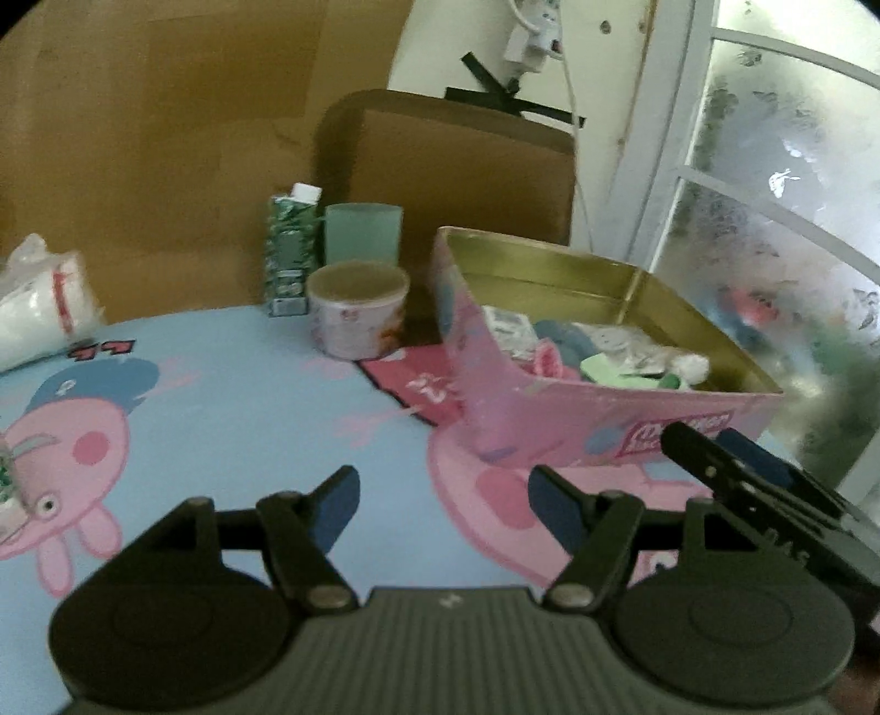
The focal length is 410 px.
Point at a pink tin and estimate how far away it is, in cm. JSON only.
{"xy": [556, 407], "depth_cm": 22.5}
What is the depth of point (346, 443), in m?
0.242
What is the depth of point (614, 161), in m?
0.561
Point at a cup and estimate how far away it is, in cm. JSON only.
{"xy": [358, 308], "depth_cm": 29.5}
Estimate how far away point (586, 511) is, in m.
0.097
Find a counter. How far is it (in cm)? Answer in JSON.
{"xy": [248, 418], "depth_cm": 24.1}
